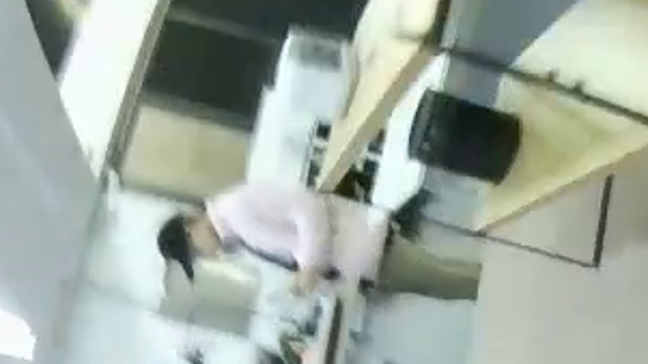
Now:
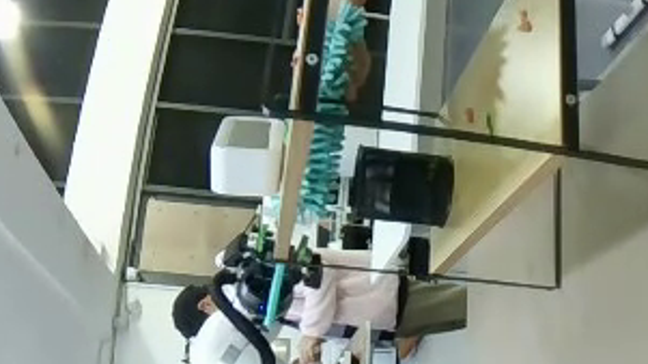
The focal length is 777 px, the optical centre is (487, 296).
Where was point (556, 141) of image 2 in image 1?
out of view
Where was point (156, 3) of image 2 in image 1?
out of view
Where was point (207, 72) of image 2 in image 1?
out of view
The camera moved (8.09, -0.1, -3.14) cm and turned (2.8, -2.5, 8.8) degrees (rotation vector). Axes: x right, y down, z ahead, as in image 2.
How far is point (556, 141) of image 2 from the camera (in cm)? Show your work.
In image 1: out of view, so can't triangulate
Estimated depth ≈ 53.0 cm
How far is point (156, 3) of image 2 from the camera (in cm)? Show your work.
In image 1: out of view, so can't triangulate
Estimated depth ≈ 555.8 cm
